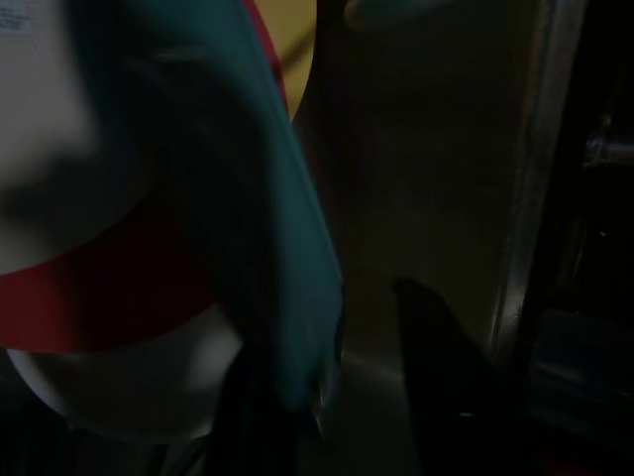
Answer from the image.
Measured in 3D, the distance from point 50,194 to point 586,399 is 46.0 cm.
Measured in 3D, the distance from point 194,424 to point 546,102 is 27.6 cm.
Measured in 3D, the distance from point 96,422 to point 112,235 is 7.8 cm.
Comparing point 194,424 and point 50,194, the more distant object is point 194,424.
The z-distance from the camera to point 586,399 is 38.1 cm.
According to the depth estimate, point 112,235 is 17.0 cm from the camera.
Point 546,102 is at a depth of 25.3 cm.
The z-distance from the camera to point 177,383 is 19.9 cm.
